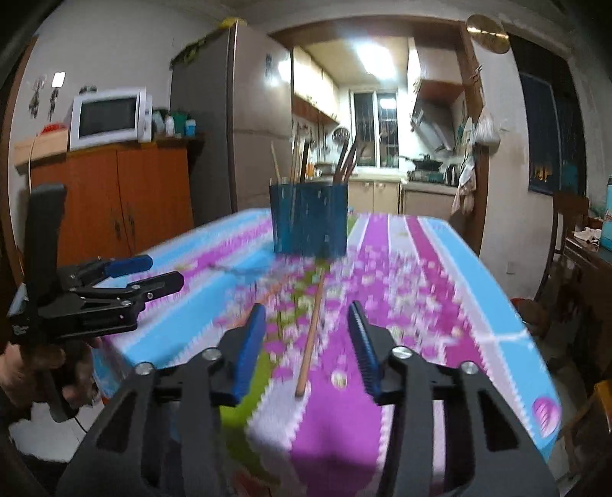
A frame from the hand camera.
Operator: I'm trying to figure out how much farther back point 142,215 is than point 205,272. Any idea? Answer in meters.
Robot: Close to 0.45 m.
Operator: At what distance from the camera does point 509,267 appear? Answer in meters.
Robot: It's 1.22 m away.
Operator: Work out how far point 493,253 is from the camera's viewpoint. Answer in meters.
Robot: 1.24 m, roughly.
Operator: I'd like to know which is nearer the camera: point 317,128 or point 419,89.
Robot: Point 419,89, it seems.
